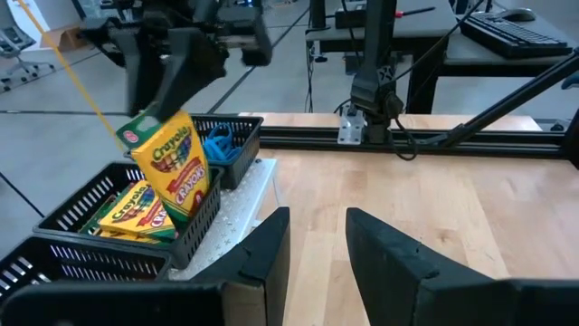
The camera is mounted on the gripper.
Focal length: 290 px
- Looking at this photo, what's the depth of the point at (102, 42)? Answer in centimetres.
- 28.1 cm
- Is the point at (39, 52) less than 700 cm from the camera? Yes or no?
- yes
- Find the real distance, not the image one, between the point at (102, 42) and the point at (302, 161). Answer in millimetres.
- 426 mm
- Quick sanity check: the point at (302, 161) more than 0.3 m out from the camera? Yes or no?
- yes
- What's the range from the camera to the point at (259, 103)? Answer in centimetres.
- 281.9 cm
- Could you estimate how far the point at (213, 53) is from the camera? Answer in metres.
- 0.257 m
